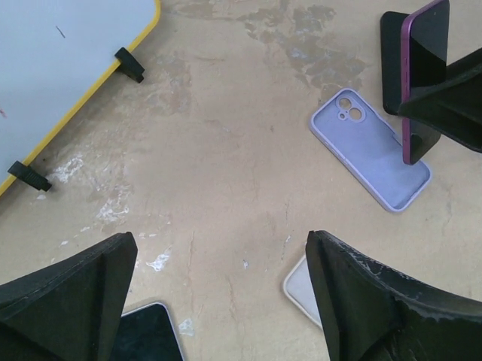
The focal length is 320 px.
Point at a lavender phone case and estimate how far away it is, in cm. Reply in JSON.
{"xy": [361, 141], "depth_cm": 38.8}
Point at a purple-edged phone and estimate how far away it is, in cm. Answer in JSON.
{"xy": [425, 24], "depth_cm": 27.2}
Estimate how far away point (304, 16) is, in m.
0.417
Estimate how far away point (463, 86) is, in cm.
24.4
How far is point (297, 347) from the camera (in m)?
0.328
